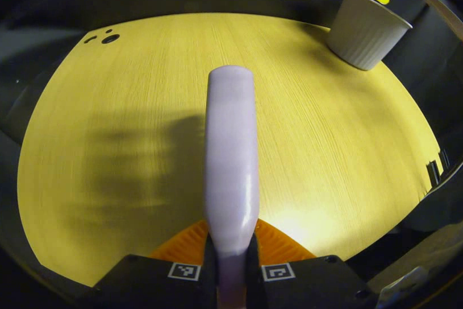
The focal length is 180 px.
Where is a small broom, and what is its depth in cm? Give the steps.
Location: (232, 156)
Edge pixels: (204, 201), (259, 201)
Apparent span = 259 - 204 = 55 px
Actual span: about 3.4 cm
Distance from the camera = focal length * actual span / apparent span = 180 * 3.4 / 55 = 11.1 cm
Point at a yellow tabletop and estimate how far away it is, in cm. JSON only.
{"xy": [104, 116], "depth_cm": 24.6}
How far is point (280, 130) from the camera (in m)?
0.266
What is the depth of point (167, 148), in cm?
23.4
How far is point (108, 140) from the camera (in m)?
0.229
